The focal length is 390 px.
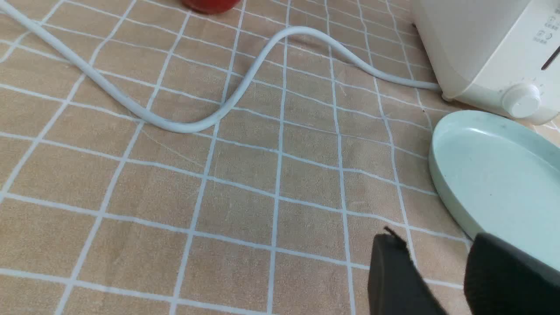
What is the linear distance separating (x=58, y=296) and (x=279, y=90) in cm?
22.6

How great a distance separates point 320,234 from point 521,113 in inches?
10.06

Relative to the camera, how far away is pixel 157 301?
0.627ft

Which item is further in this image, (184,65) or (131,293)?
(184,65)

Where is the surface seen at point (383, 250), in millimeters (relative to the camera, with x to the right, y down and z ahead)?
(26, 23, 103)

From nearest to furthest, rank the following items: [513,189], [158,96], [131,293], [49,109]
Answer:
[131,293]
[49,109]
[158,96]
[513,189]

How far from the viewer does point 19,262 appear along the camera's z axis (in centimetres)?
18.3

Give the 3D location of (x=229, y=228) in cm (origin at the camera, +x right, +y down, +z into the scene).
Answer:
(-3.1, 3.9, 23.1)

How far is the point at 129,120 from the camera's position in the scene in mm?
263

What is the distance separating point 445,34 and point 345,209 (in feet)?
0.846

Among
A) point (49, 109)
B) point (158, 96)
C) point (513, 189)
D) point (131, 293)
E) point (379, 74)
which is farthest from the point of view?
point (379, 74)

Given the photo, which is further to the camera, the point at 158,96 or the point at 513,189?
the point at 513,189

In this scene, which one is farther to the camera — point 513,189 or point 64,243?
point 513,189

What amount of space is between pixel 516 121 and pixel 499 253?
0.363 meters

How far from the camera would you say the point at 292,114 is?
0.324 m

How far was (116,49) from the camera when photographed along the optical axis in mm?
310

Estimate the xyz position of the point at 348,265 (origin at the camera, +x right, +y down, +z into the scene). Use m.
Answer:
(0.040, 0.063, 0.240)

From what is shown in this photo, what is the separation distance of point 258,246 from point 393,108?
218 mm

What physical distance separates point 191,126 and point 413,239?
0.170m

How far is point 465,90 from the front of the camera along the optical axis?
38.1cm

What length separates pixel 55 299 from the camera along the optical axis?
178mm

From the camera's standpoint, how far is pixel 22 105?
24.4 cm

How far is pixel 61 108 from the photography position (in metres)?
0.252
